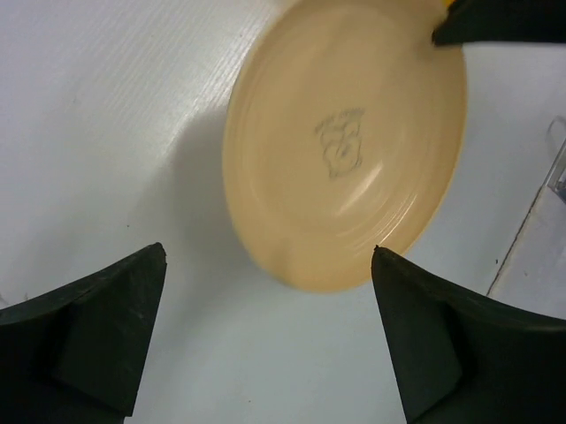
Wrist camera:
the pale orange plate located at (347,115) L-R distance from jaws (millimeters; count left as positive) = -47
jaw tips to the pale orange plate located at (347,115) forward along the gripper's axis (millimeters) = 112
